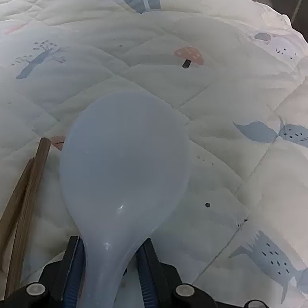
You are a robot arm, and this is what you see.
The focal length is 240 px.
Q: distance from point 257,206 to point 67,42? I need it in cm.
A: 21.4 cm
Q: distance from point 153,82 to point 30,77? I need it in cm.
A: 10.3 cm
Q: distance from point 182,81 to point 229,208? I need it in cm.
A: 10.7 cm
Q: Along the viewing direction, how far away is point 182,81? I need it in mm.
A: 193 mm
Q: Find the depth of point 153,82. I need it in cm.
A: 18.8 cm
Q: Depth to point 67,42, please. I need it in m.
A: 0.207 m
